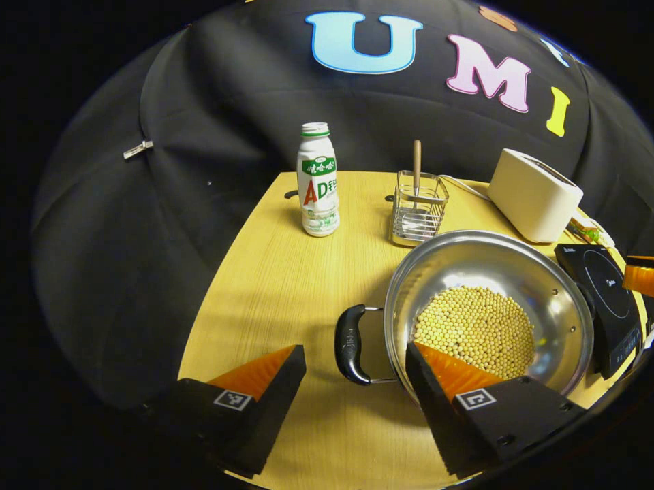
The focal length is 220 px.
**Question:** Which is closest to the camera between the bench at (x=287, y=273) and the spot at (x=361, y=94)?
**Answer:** The bench at (x=287, y=273) is nearer the lens.

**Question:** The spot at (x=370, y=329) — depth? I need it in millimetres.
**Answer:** That's 229 mm.

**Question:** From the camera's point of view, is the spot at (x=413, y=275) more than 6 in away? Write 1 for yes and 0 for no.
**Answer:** 1

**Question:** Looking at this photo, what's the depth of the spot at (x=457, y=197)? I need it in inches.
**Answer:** 18.5 in from the camera.

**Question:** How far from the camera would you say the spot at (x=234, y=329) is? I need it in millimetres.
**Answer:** 227 mm from the camera.

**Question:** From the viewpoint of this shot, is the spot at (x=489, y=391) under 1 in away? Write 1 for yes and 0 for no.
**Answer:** 0

